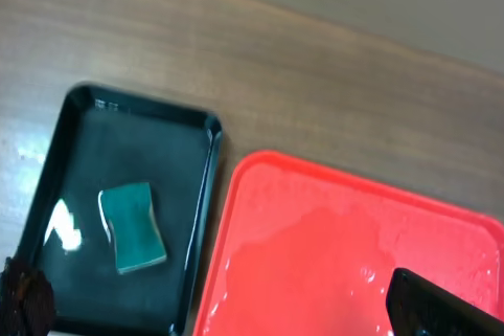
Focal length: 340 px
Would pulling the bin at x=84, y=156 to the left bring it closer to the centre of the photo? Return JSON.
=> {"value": "no"}
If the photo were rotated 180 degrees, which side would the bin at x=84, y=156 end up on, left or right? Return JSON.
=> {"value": "right"}
